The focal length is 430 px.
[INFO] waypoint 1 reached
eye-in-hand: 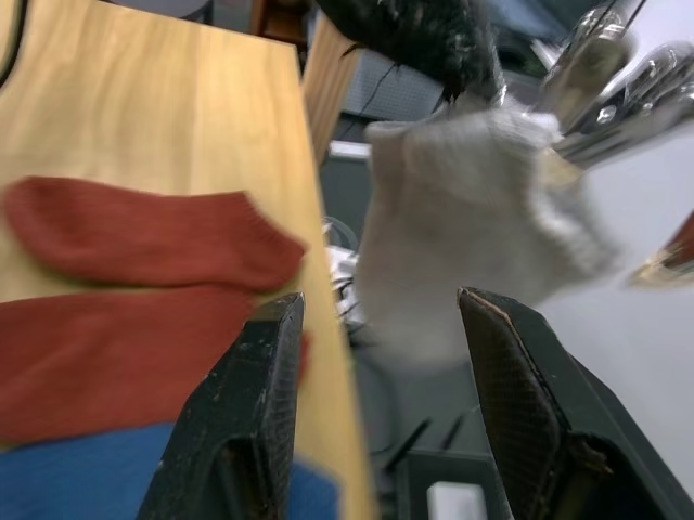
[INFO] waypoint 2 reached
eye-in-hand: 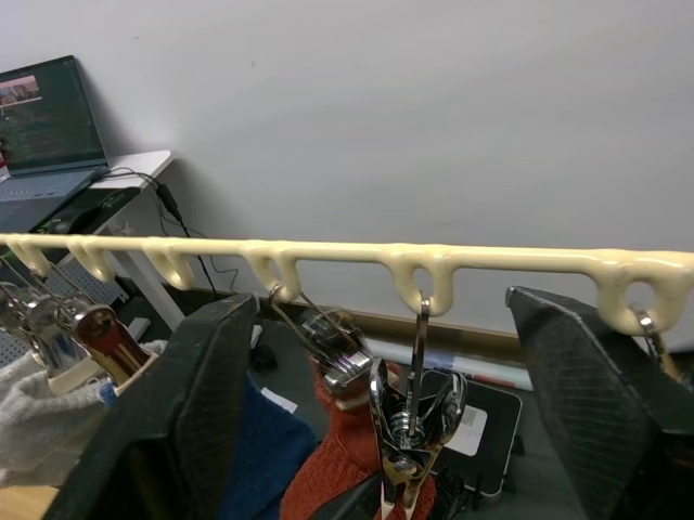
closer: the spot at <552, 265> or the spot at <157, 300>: spot at <552, 265>
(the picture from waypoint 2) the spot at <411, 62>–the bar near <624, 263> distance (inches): 26.9
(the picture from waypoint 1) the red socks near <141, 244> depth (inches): 11.5
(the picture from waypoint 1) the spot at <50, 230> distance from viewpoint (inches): 10.6
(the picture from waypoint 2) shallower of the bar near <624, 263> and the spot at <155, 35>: bar near <624, 263>
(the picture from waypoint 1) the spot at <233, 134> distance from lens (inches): 16.0
